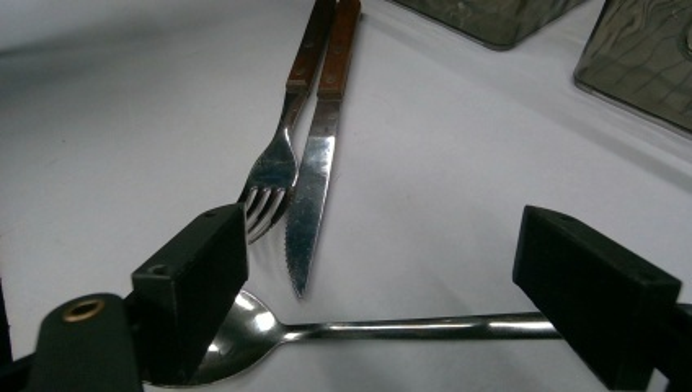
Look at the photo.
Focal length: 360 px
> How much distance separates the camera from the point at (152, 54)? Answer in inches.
Approximately 9.7 in
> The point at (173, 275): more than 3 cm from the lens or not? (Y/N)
Y
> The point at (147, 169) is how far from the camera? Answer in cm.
Approximately 17.7 cm
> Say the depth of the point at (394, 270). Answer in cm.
Approximately 13.1 cm
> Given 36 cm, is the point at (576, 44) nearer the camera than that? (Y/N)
Y
